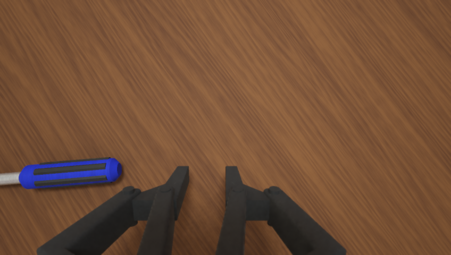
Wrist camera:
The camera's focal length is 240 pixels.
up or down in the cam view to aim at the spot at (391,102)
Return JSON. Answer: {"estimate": "up"}
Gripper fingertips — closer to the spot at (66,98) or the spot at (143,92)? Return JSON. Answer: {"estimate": "spot at (143,92)"}
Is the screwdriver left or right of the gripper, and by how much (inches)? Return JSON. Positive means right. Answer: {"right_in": -3.0}
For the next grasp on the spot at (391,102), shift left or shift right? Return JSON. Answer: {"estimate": "right"}
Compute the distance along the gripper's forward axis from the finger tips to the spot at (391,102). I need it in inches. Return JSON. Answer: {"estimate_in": 1.6}
